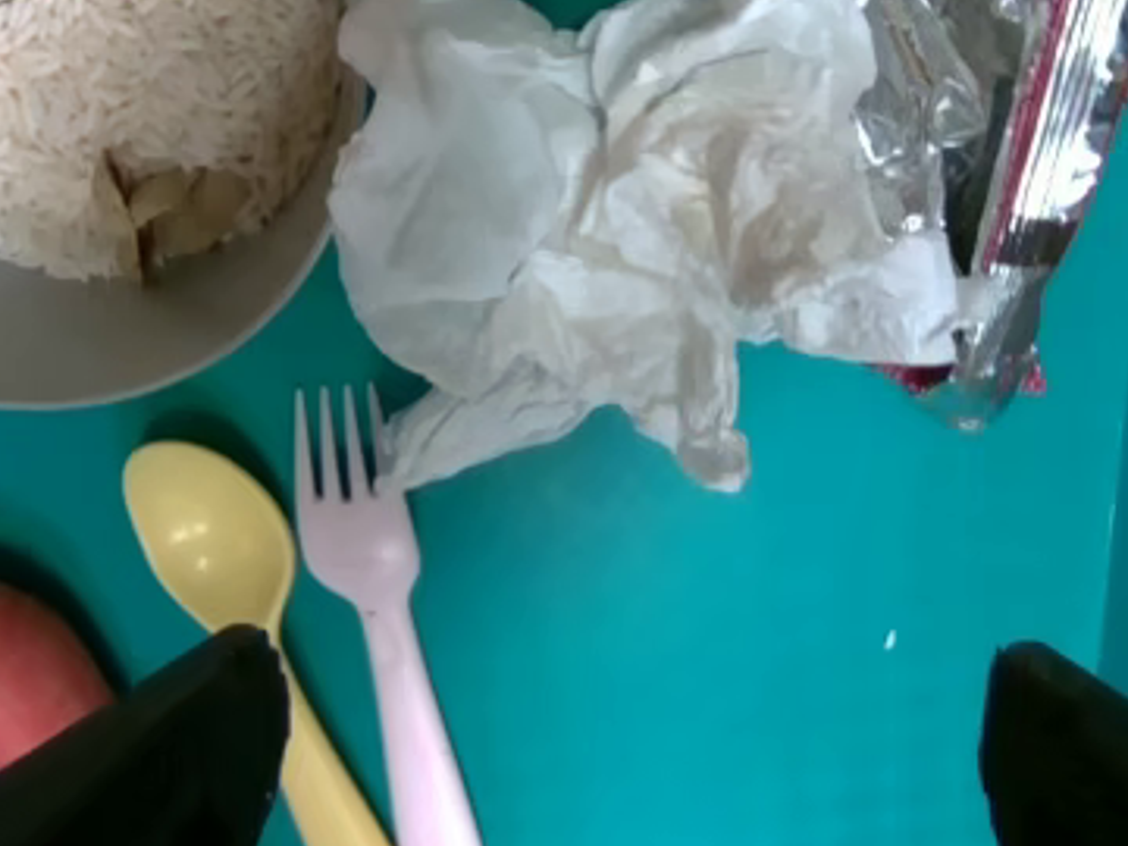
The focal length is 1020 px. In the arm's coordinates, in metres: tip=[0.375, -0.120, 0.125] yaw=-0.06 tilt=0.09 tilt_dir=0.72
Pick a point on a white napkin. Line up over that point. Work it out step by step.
White napkin: at (603, 208)
Spot straight below the gripper: (596, 296)
Gap right in the picture ≈ 0.001 m
Gap up in the picture ≈ 0.016 m
Picture right, in the arm's axes = (cos(yaw), sin(yaw)) = (cos(-0.06), sin(-0.06)) = (0.998, -0.060)
Picture up, in the arm's axes = (-sin(yaw), cos(yaw)) = (0.060, 0.998)
Move = gap right × picture right + gap up × picture up = 0.001 × (0.998, -0.060) + 0.016 × (0.060, 0.998) = (0.002, 0.016) m
New position = tip + move = (0.375, -0.120) + (0.002, 0.016) = (0.377, -0.104) m
Length of the move = √(0.002² + 0.016²) = 0.016 m
Already lined up (within 0.02 m)? 0.016 < 0.02, so yes
